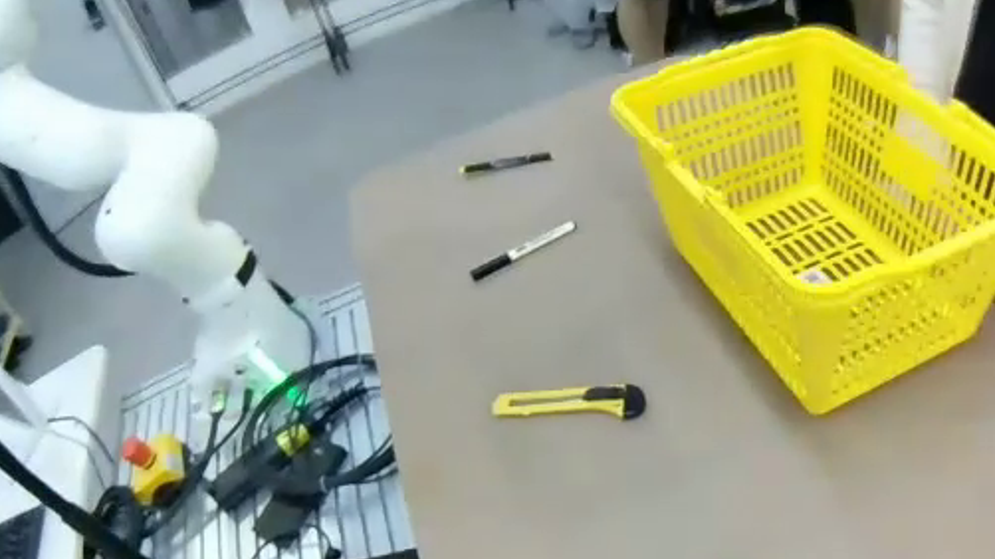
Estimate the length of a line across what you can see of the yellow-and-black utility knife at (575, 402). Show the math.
Physical size ≈ 14.5 cm
Edges: (494, 402), (645, 402)
Size in pixels = 645 − 494 = 151 px
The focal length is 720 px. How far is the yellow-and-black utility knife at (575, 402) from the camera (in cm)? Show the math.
Depth = focal length × physical size ÷ size in pixels = 720 × 14.5 ÷ 151 = 69.1 cm
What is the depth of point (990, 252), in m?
0.480
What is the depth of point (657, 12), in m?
2.263
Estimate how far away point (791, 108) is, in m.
0.720
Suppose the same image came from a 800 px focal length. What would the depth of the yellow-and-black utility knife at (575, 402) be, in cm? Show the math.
Depth = focal length × physical size ÷ size in pixels = 800 × 14.5 ÷ 151 = 76.8 cm
